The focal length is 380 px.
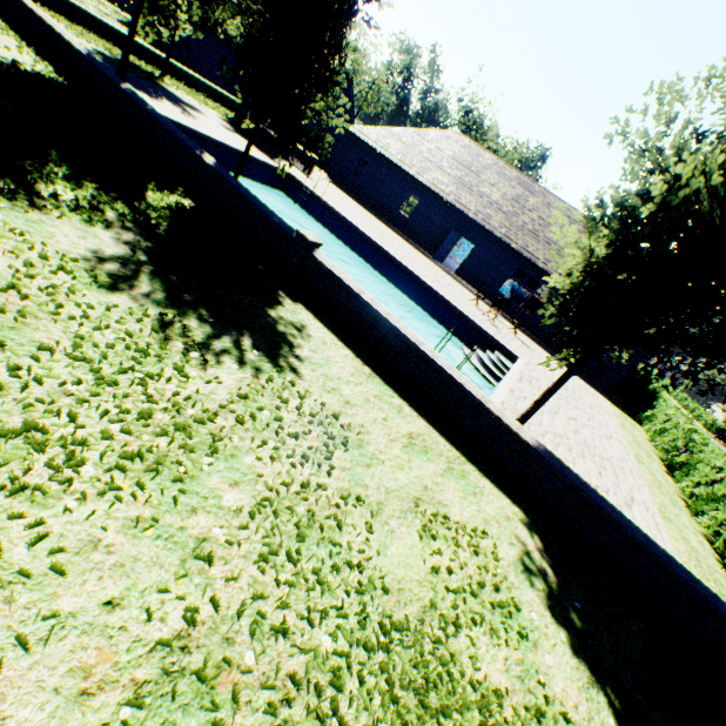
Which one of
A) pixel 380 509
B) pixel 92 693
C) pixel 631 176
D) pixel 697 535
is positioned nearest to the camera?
pixel 92 693

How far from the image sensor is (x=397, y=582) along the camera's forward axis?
3.57m

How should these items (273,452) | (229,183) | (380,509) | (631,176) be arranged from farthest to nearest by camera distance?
(229,183)
(631,176)
(380,509)
(273,452)

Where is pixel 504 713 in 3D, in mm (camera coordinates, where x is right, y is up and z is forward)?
(1188, -2951, 3155)

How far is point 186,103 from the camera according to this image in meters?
17.8

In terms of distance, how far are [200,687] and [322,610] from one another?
97 cm

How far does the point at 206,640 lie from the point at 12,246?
14.9 feet

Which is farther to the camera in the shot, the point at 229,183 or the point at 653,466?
the point at 653,466

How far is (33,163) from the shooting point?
5.59m

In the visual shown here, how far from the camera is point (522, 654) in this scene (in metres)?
3.74

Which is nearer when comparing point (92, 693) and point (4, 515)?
point (92, 693)

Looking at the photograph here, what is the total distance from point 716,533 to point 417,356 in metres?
11.1

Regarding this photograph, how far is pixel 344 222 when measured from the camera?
18382 millimetres

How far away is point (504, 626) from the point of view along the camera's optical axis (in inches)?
152

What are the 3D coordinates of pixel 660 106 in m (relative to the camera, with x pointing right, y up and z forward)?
(4.41, 3.81, 5.65)

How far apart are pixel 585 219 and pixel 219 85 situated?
38.4 meters

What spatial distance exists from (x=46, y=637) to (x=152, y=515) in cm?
86

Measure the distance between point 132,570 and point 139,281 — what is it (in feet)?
12.3

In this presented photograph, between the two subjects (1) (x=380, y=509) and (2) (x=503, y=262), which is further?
(2) (x=503, y=262)

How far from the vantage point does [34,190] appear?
517 cm

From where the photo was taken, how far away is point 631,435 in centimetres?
1663

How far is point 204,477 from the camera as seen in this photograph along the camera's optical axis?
129 inches

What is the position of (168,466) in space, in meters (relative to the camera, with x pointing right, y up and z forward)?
(-1.62, -0.87, 3.11)
